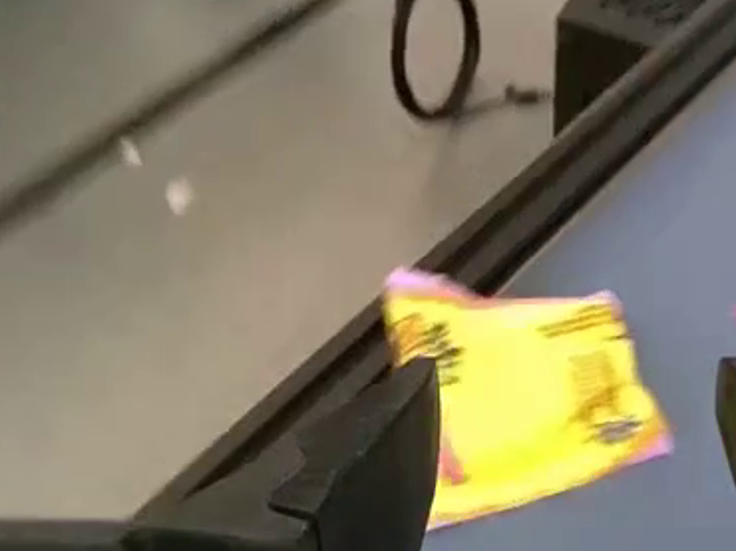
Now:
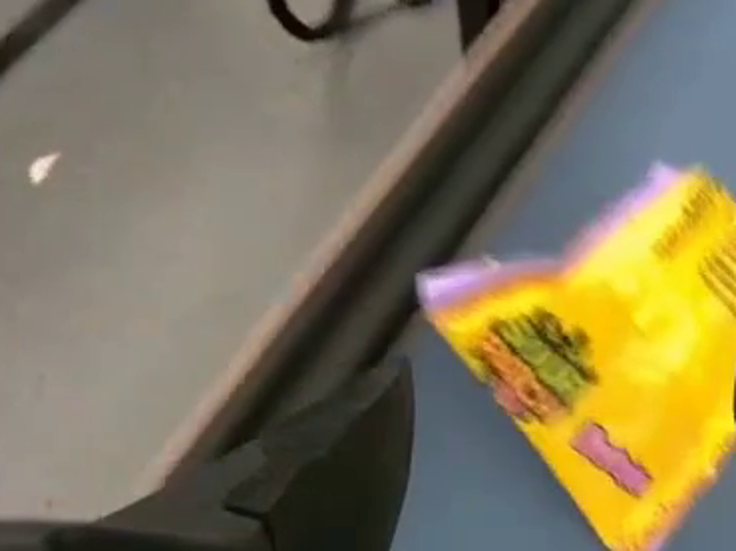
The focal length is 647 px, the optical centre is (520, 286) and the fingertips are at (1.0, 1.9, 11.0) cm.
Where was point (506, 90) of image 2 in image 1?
[534, 194]
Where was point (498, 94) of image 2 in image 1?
[525, 196]
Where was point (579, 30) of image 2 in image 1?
[602, 156]
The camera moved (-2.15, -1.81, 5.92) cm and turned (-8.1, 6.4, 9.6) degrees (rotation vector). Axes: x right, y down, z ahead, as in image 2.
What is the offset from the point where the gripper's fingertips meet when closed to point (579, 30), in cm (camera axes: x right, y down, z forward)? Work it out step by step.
In image 1: (602, 156)
Lens distortion: small
Without the rotation = (602, 156) rotated by (8.1, -6.4, -9.6) degrees = (500, 52)
Parallax in x = 500 − 579 = -79 px
Pixels from centre = 500 − 520 = -20 px
Depth = (focal length × move right − pixels from centre × move ahead) ÷ parallax = (647 × (-2.15) − (-20) × 5.92) ÷ (-79) = (-1391.05 − (-118.4)) ÷ (-79) = -1272.65 ÷ (-79) = 16.1 cm
Right of the camera = (x − centre x) × depth ÷ focal length = (579 − 520) × 16.1 ÷ 647 = 1.5 cm
Down from the camera = (y − centre y) × depth ÷ focal length = (30 − 286) × 16.1 ÷ 647 = -6.4 cm
Offset = (right, down, depth) − fingertips = (1.5, -6.4, 16.1) − (1.0, 1.9, 11.0) = (0.5, -8.3, 5.1) cm
Between the fingers? no
